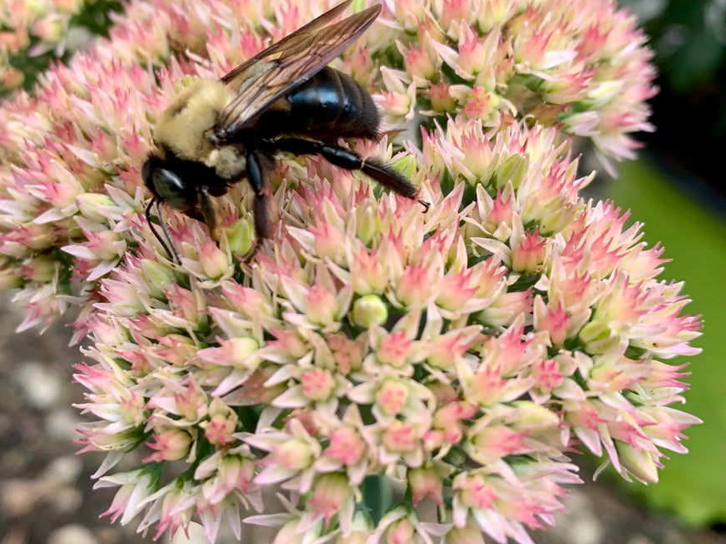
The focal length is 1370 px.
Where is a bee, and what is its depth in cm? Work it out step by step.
Position in the image: (264, 126)
Opposite edges: (148, 206), (379, 10)
Span in pixels = √((379 - 148)² + (206 - 10)²) = 303 px
Real span ≈ 2.6 cm
Depth = focal length × real span / span in pixels = 1370 × 2.6 / 303 = 11.8 cm
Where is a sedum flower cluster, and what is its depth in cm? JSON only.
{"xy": [347, 259], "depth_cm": 11.1}
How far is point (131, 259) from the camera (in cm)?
11.8
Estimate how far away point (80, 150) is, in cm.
12.5
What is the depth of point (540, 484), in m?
0.11
